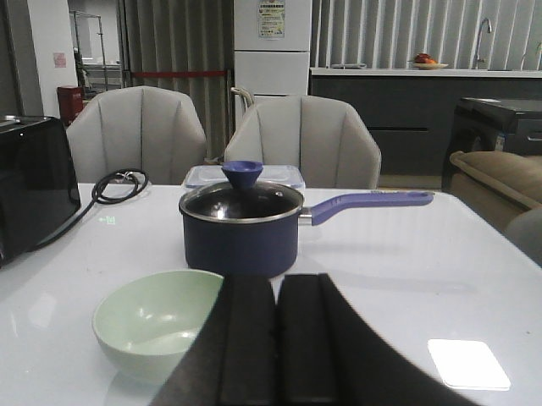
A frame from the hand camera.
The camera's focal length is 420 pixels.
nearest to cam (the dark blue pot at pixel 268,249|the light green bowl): the light green bowl
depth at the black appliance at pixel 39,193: 63 centimetres
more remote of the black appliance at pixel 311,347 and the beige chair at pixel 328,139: the beige chair
